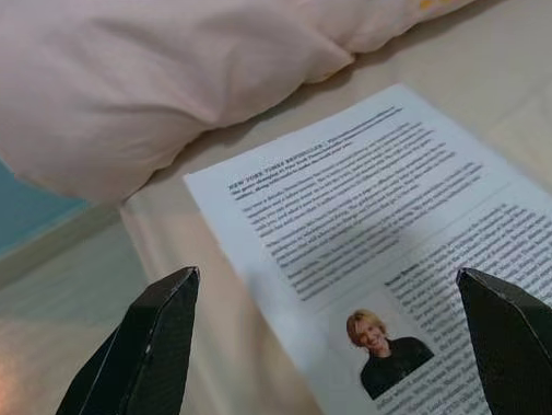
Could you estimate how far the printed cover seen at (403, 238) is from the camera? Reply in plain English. 21.1 cm, roughly.
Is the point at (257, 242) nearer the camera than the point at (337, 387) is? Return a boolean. false
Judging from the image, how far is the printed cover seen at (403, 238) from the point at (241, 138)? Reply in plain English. Just about 12.0 cm.
